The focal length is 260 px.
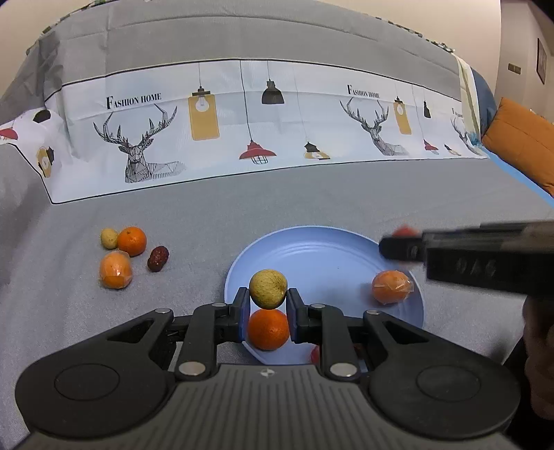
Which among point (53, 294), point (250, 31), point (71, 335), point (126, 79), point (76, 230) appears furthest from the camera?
point (250, 31)

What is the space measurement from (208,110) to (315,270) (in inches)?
16.92

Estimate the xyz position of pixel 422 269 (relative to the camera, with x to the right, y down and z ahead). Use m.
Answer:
(0.201, 0.049, 0.293)

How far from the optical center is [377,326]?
0.08 m

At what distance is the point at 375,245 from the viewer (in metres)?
0.29

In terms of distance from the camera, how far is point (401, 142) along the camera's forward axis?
27.03 inches

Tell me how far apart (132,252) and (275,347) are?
202 millimetres

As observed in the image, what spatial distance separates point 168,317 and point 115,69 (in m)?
0.59

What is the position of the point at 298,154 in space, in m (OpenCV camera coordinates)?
(0.064, -0.173, 0.557)

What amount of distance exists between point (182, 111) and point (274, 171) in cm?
24.9

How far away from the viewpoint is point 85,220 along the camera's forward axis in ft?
1.08

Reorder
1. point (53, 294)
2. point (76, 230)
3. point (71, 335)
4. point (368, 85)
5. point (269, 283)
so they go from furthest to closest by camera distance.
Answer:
point (368, 85), point (76, 230), point (53, 294), point (71, 335), point (269, 283)

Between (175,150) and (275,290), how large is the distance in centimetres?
44.4

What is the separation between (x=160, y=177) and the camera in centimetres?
44.4

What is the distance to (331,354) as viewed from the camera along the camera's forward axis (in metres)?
0.07

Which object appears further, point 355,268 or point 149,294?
point 355,268

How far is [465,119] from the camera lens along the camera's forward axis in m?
0.86

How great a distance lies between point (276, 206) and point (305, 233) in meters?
0.10

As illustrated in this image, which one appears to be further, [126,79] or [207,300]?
[126,79]

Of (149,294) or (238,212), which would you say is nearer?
(149,294)

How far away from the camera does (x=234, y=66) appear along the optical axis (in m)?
0.51

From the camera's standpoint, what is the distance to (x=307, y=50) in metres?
0.55

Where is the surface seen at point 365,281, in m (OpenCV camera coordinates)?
(0.108, 0.055, 0.273)
